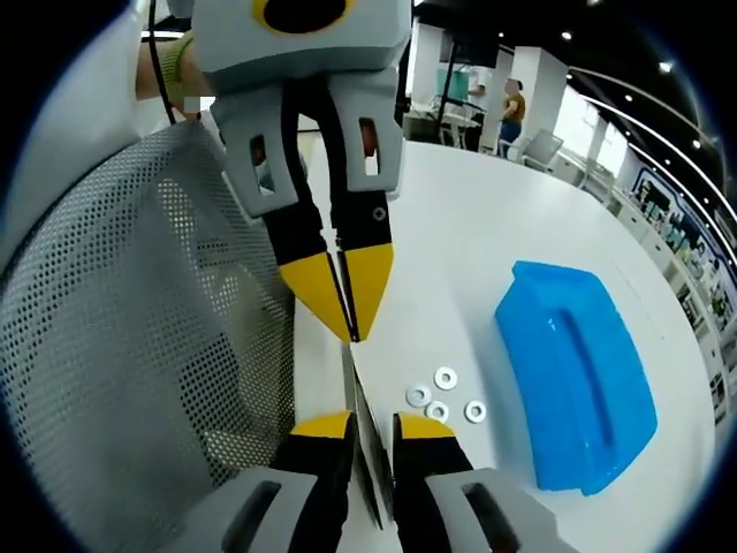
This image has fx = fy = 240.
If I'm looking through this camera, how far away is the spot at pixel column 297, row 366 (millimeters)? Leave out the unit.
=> 146
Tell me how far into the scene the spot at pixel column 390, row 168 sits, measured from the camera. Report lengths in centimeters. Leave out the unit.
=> 9.1
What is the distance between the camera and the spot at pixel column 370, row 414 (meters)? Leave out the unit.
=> 0.132
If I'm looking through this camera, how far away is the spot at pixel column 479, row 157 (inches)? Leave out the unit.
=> 22.2
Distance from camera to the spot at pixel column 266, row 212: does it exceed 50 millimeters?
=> yes
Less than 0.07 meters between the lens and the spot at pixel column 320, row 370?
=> no
